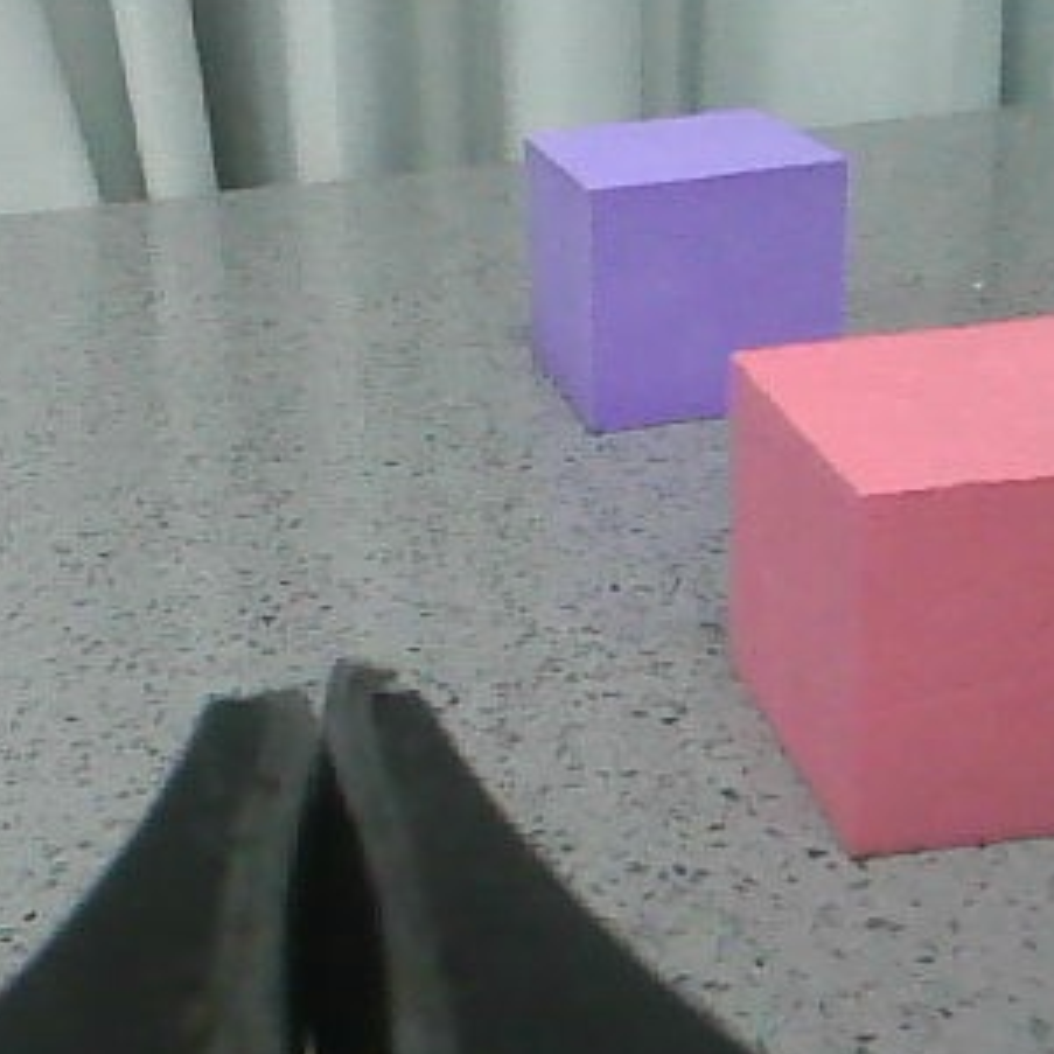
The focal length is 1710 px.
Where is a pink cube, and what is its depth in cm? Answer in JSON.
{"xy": [1003, 576], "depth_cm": 23.5}
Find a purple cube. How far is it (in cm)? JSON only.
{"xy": [684, 239], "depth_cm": 38.9}
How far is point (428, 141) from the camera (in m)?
0.682
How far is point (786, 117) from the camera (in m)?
0.681
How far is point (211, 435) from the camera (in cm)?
42.6
